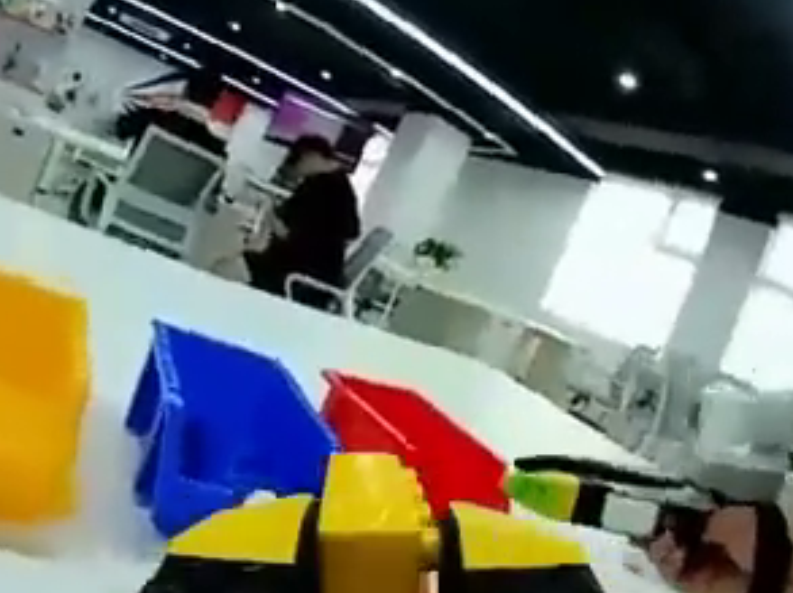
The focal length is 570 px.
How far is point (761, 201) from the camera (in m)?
4.31
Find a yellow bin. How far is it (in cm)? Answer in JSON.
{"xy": [4, 337], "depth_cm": 33.6}
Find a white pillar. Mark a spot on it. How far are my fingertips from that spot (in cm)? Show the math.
Where the fingertips would meet: pixel (350, 465), depth: about 12.4 cm
White pillar: pixel (423, 161), depth: about 587.0 cm
Forward = object depth - fingertip depth = 587.0 - 12.4 = 574.6 cm
Right of the fingertips: about 64.3 cm
Down from the fingertips: about -92.1 cm
Distance = sqrt(forward^2 + right^2 + down^2) = sqrt(574.6^2 + 64.3^2 + (-92.1)^2) = 585.5 cm
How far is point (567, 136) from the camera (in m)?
5.19
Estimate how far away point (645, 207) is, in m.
5.20
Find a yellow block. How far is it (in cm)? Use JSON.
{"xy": [377, 521], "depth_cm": 9.3}
